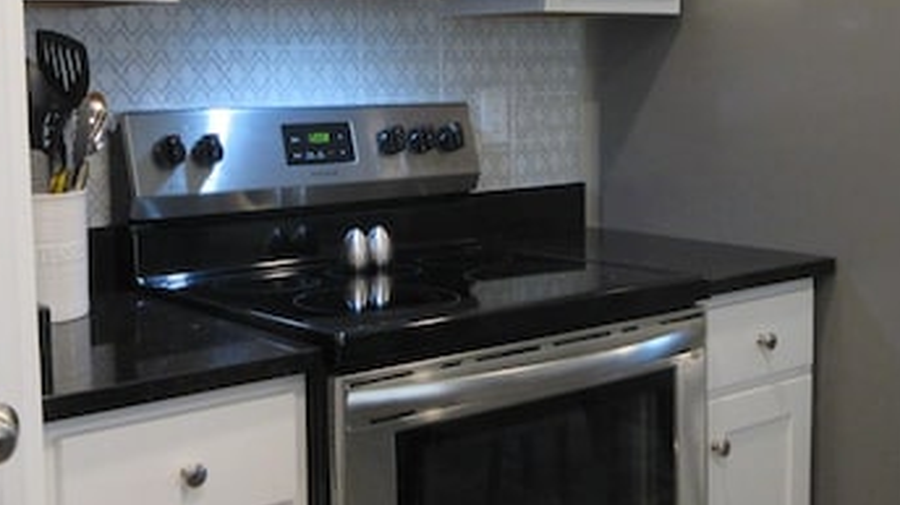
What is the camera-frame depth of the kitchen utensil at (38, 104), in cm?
197.2
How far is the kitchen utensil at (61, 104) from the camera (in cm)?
198.2
